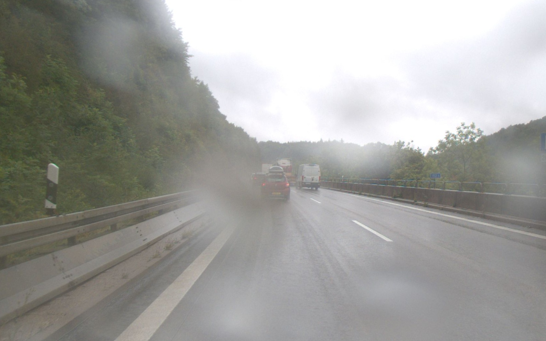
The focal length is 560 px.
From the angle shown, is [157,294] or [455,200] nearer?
[157,294]

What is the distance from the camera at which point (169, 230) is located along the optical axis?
42.7 feet

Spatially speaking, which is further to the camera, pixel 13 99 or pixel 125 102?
pixel 125 102

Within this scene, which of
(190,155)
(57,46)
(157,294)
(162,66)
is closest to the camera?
(157,294)

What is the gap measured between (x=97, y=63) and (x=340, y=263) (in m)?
27.9

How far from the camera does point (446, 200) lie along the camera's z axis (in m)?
26.6

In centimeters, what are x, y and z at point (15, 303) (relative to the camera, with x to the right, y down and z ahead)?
(-254, 126, 564)

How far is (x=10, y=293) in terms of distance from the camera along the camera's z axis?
5.63 m

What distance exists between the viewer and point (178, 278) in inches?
322

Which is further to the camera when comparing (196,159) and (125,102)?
(196,159)

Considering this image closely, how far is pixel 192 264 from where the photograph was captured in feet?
31.4

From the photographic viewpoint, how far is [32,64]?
1978cm

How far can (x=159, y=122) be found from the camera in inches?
1602

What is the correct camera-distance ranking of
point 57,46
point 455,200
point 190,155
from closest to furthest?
point 57,46
point 455,200
point 190,155

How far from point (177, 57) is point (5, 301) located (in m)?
74.1

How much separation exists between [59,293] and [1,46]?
12.8 m

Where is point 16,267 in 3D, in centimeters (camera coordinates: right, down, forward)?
(-307, 111, 681)

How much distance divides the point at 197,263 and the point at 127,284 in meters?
2.29

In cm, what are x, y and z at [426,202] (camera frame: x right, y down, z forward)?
(775, 153, 2773)

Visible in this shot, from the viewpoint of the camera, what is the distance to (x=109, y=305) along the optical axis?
6515 mm

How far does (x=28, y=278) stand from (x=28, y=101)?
34.0ft

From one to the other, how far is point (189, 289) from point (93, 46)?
2899 cm

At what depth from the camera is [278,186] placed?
31.8m
